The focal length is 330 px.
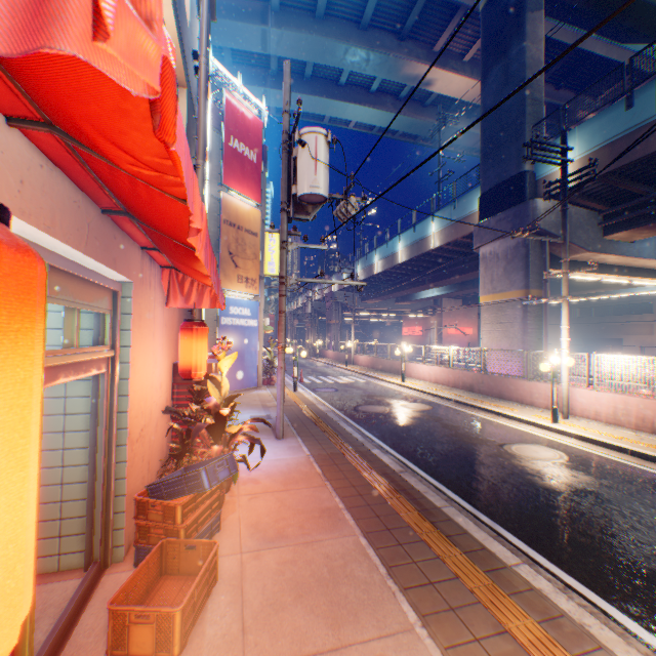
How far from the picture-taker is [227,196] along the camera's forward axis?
48.6ft

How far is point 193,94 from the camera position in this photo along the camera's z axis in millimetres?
8531

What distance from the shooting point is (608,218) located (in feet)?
52.4

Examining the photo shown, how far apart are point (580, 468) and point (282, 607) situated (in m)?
7.44

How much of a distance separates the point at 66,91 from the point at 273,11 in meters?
29.1

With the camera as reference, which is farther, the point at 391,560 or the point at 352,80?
the point at 352,80

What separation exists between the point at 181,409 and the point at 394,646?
4.87m

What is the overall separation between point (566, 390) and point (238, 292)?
13677 millimetres

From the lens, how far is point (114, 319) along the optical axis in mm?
3795

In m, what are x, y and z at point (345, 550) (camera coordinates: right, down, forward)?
(0.22, 2.77, 4.08)

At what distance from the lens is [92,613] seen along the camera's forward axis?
10.2 feet

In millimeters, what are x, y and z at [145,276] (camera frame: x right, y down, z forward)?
(-2458, -695, 4406)

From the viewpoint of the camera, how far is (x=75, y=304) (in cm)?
289

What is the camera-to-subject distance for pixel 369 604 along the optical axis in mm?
3266

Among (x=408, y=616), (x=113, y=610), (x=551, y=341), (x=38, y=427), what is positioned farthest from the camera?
(x=551, y=341)

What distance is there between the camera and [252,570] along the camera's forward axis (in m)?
3.71

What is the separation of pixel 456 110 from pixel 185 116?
32.6m

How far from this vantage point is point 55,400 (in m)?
3.69

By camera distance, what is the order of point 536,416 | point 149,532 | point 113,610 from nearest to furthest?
point 113,610 → point 149,532 → point 536,416

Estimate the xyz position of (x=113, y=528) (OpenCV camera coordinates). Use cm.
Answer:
(-248, 231, 378)

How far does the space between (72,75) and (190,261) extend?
8.65 feet

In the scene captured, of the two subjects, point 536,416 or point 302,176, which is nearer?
point 302,176

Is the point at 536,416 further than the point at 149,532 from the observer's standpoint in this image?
Yes
